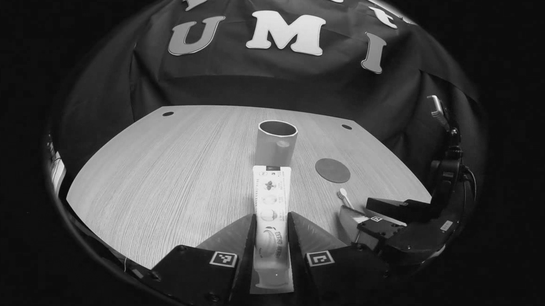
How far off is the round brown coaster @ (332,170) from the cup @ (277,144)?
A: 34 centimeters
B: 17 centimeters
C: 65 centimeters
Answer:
B
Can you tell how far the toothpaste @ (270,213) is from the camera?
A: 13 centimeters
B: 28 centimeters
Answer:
A
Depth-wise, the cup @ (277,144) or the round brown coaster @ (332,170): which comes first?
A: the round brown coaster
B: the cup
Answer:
B
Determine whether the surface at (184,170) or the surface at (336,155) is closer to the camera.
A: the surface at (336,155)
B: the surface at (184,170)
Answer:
B
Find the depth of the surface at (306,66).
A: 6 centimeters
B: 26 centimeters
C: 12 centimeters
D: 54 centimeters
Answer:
D
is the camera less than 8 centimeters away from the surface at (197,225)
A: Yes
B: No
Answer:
B
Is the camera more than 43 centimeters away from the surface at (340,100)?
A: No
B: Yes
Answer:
B
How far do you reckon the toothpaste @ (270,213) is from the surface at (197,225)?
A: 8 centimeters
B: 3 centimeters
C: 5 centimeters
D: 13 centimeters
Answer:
D
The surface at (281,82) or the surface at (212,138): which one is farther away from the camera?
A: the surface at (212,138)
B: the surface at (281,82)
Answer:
B
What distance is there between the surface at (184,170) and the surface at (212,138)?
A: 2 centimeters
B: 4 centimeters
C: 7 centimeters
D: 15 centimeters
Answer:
D
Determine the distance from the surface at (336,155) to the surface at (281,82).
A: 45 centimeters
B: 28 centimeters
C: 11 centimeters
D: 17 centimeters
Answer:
A
